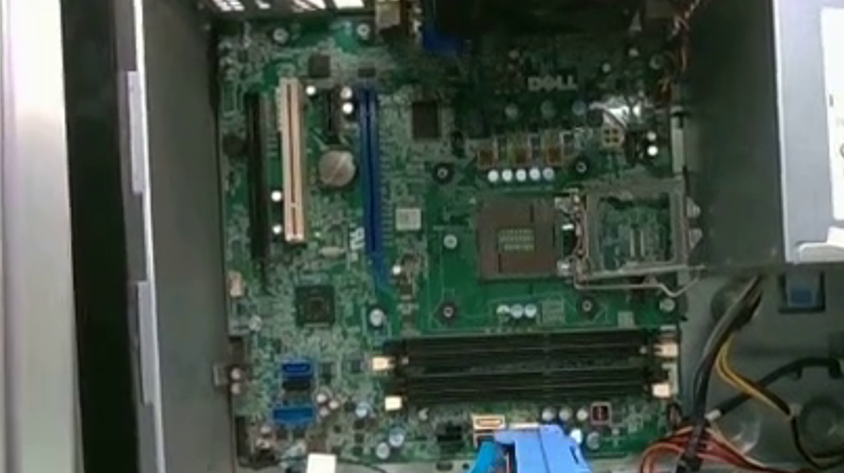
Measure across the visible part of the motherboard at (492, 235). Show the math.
Real span ~ 24.4 cm
Endpoints: (224, 245), (688, 229)
Span in pixels = sqrt((688 - 224)**2 + (245 - 229)**2) = 464 px
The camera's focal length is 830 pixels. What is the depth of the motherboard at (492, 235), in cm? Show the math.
Depth = focal length * real span / span in pixels = 830 * 24.4 / 464 = 43.6 cm
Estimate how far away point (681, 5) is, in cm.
42.2
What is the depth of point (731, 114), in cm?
36.1
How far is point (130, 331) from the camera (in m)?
0.29
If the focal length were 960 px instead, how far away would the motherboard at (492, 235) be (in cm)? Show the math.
Depth = focal length * real span / span in pixels = 960 * 24.4 / 464 = 50.5 cm
